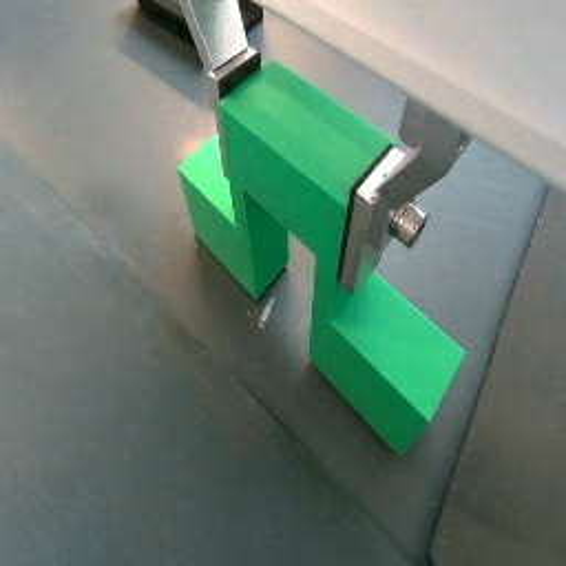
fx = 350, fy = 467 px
What's the 3D distance point (531, 372) to point (480, 376)?
Answer:
2.8 centimeters
depth of point (480, 376)
Answer:
19.5 centimeters
Point (447, 509) to point (498, 259), how far?
Answer:
13.2 centimeters
Q: distance between point (312, 63) and point (56, 204)?
Answer:
22.8 centimeters
Which of point (56, 204) and point (447, 509) is at the front, depth-wise?
Answer:
point (447, 509)
